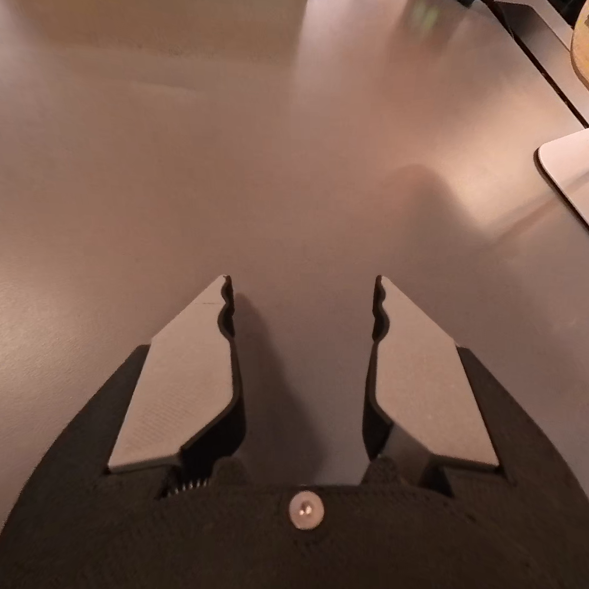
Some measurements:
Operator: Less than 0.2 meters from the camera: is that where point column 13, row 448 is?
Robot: Yep
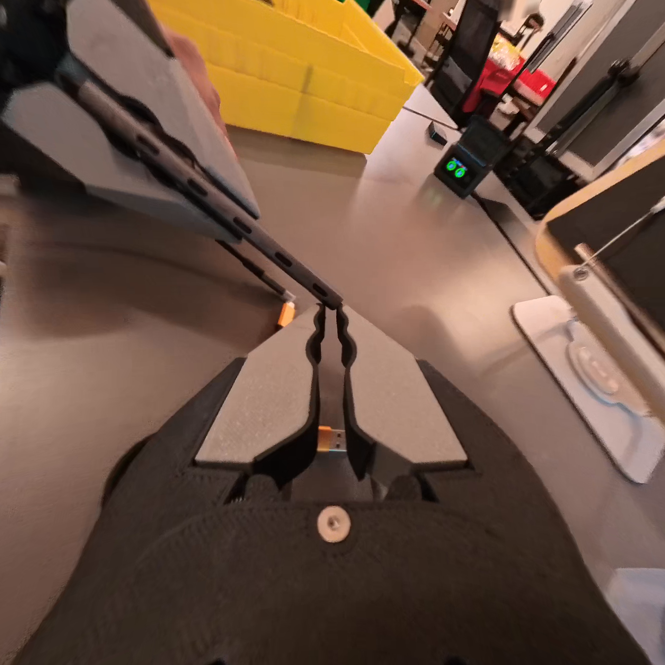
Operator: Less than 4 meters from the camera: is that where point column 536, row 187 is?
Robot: Yep
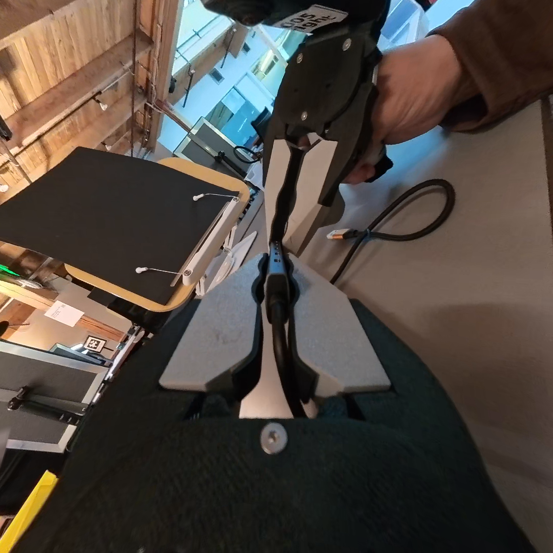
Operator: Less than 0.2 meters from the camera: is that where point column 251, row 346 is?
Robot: Yep
